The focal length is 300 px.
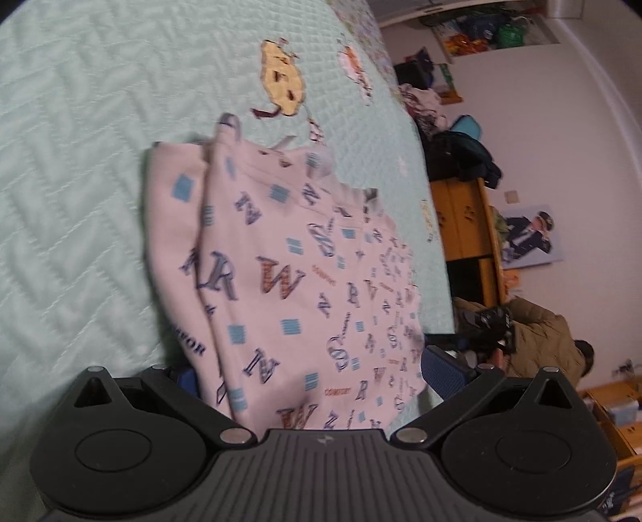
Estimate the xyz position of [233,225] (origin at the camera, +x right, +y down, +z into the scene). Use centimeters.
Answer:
(-3.8, -2.2, 12.0)

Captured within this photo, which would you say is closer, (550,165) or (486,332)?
(486,332)

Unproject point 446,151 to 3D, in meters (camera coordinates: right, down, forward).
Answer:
(0.609, -0.636, 1.320)

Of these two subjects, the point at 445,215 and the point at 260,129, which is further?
the point at 445,215

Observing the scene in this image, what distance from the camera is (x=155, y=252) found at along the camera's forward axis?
0.299 feet

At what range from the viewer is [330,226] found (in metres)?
0.21

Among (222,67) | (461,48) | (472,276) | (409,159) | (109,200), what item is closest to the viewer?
(109,200)

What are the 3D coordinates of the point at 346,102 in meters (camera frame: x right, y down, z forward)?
(0.024, -0.203, 0.305)

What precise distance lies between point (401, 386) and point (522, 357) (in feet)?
2.76

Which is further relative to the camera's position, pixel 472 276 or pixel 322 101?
pixel 472 276

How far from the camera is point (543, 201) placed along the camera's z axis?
1.57 metres

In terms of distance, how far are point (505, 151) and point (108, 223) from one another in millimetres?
2261

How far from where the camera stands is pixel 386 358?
0.912 ft

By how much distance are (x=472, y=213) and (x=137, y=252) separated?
1534mm

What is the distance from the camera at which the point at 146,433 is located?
53 mm

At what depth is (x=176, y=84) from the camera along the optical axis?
0.10 metres

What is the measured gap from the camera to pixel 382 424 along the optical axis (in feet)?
0.83

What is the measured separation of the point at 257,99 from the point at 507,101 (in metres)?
2.37

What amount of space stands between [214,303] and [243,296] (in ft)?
0.06

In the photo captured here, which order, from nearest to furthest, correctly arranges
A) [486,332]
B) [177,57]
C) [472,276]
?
[177,57]
[486,332]
[472,276]

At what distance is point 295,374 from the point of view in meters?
0.15

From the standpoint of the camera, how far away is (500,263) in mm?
1285

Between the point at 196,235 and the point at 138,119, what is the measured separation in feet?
0.18
